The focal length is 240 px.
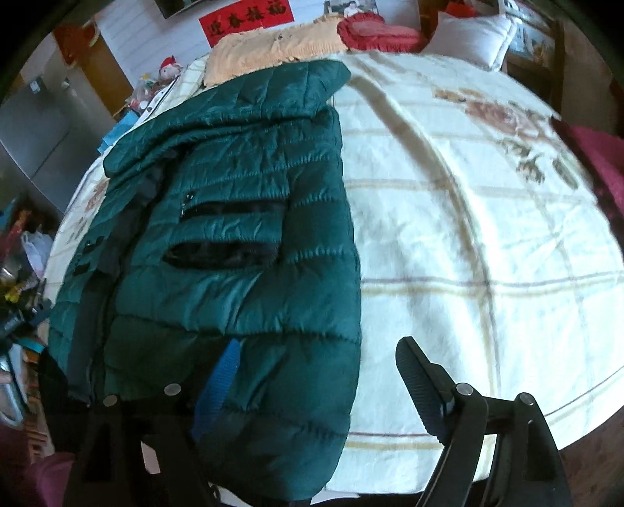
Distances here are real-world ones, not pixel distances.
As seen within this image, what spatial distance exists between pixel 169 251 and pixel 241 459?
162mm

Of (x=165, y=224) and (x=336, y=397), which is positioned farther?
(x=165, y=224)

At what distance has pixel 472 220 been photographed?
151mm

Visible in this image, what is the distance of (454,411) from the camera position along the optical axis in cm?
6.3

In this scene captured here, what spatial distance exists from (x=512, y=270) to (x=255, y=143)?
267 millimetres

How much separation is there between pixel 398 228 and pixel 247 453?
0.546ft

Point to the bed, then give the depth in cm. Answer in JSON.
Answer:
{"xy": [468, 233], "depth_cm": 14.9}

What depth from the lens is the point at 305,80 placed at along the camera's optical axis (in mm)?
235

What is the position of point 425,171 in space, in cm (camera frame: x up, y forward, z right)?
(9.5, 18.6, 10.0)

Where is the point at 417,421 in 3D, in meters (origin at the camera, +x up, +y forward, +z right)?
(-0.081, 0.108, 0.057)

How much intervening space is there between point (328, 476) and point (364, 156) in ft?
0.821

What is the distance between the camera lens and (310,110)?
227 mm

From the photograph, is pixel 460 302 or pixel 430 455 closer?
pixel 430 455

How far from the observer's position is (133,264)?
17.4 cm

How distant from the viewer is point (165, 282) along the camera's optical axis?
0.155m

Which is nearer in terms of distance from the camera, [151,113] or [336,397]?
[336,397]

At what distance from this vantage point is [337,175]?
16.9cm

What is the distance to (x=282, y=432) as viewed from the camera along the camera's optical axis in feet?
0.282
